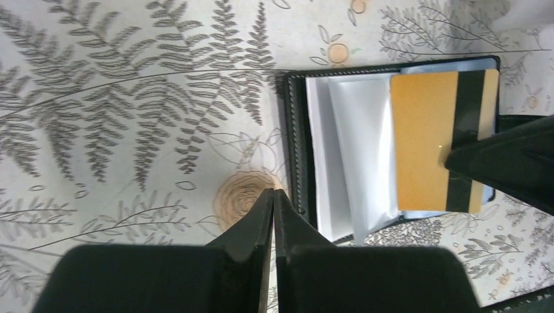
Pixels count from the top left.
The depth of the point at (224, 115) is 14.3 centimeters.
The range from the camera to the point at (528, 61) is 20.6 centimeters.
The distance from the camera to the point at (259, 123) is 14.9 centimeters.
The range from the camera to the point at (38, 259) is 12.6 centimeters.
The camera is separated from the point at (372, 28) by 16.2 centimeters.
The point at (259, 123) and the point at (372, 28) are 8.7 centimeters apart.
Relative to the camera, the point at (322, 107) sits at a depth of 14.8 centimeters.
